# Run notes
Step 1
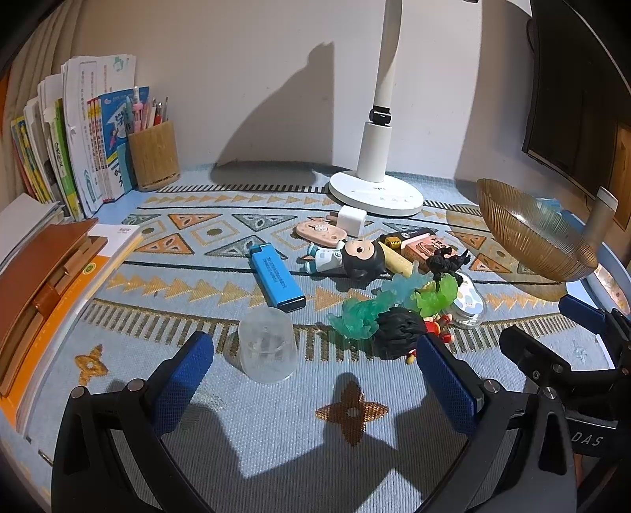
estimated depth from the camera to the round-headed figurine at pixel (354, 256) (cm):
19.9
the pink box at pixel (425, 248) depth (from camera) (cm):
23.7
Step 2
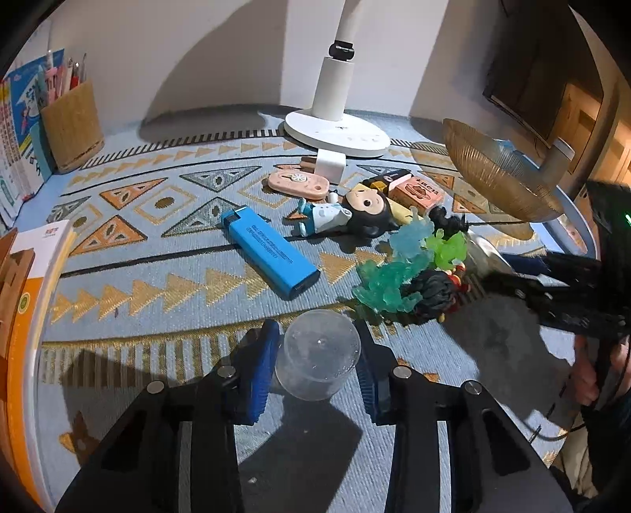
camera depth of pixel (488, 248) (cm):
17.0
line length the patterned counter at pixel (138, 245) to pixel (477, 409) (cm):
21.5
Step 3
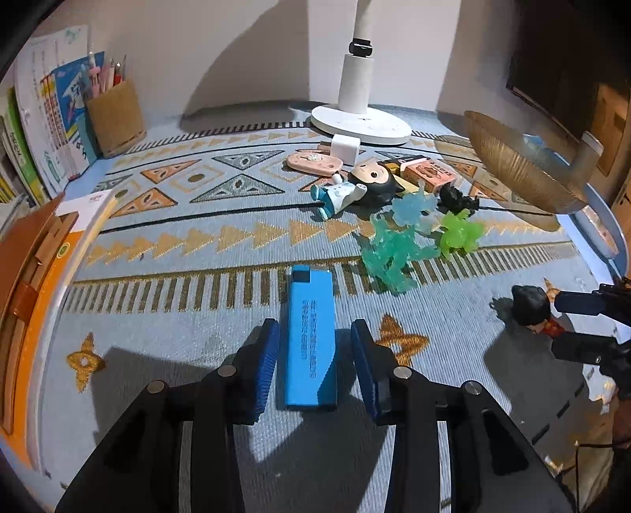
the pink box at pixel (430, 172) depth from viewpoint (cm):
21.9
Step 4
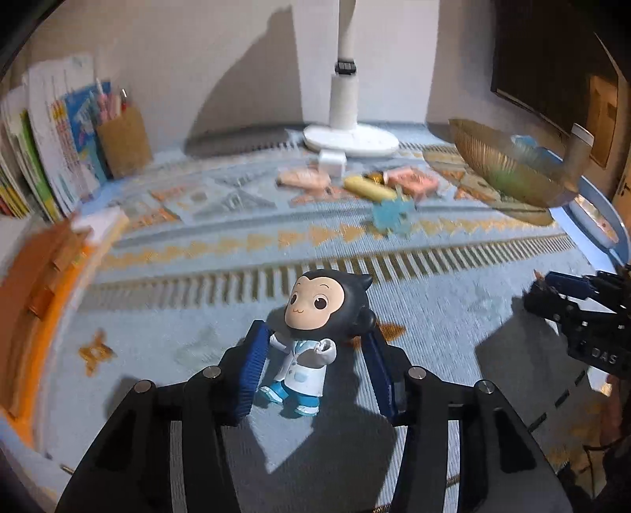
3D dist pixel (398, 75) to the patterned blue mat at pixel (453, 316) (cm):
46.8
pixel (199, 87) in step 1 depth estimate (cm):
33.8
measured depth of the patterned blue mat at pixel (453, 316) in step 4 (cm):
14.7
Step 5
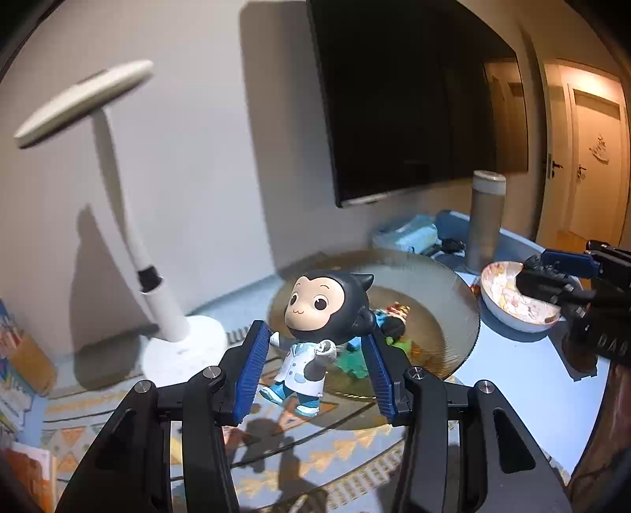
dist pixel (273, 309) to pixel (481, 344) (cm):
30.1
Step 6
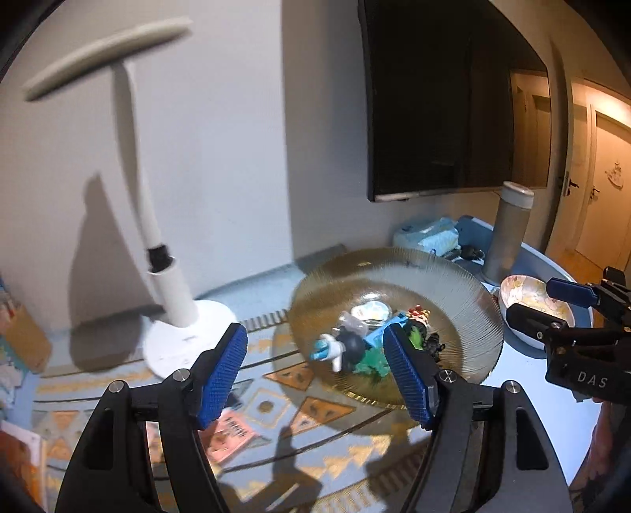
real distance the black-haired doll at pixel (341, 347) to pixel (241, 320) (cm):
17.7
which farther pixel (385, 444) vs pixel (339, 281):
pixel (339, 281)
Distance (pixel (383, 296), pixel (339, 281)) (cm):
7.6
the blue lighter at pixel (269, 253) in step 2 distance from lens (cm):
15.0
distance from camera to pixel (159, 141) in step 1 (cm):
32.6
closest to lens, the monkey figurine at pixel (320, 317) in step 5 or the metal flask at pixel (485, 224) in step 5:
monkey figurine
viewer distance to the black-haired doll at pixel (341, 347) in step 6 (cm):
25.6
